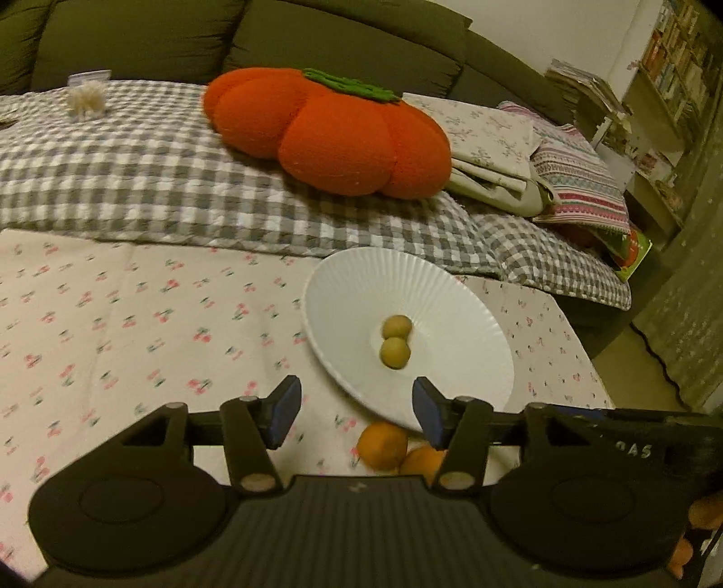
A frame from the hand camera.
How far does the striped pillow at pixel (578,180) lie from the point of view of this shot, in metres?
0.594 m

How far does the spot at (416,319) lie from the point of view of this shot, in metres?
0.357 m

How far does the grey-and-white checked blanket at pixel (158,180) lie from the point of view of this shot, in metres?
0.294 m

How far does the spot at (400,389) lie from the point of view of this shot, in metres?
0.277 m

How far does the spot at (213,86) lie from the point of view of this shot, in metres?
0.347 m

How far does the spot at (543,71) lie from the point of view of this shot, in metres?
0.969 m

